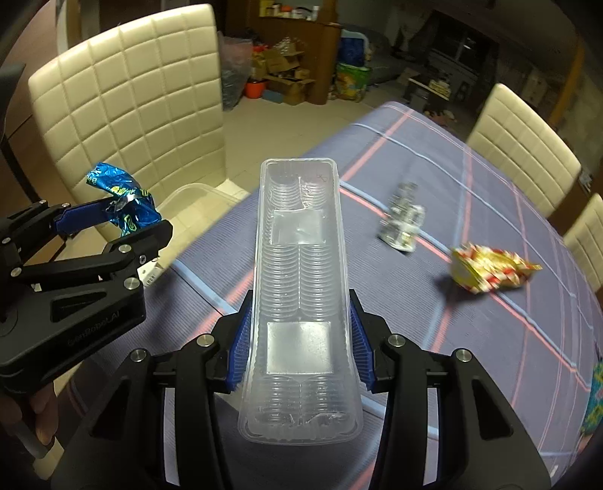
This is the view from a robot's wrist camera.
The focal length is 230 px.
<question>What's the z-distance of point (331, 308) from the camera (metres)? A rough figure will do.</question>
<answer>About 0.12 m.</answer>
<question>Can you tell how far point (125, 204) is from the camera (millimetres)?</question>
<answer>Depth: 113 mm.</answer>
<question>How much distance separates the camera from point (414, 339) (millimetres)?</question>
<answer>Somewhere near 161 mm.</answer>
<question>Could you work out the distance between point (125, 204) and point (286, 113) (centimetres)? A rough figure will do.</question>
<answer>Approximately 204 cm.</answer>
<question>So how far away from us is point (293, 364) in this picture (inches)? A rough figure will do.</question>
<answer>About 4 in.</answer>
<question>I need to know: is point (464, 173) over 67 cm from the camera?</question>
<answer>no</answer>
